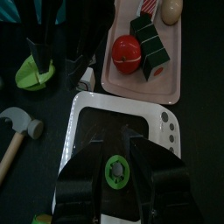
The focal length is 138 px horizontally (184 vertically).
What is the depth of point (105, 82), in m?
0.265
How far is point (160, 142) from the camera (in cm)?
21.2
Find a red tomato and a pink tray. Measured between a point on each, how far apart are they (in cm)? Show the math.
Red tomato: at (127, 52), depth ≈ 24.0 cm
Pink tray: at (174, 70), depth ≈ 27.1 cm
Gap in the image plane ≈ 9.8 cm
Depth gap = 27.1 - 24.0 = 3.1 cm
Distance = sqrt(gap in the image plane^2 + depth gap^2) = sqrt(9.8^2 + 3.1^2) = 10.3 cm
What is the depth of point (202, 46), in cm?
28.6
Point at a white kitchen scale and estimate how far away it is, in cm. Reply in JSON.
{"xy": [166, 131], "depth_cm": 21.8}
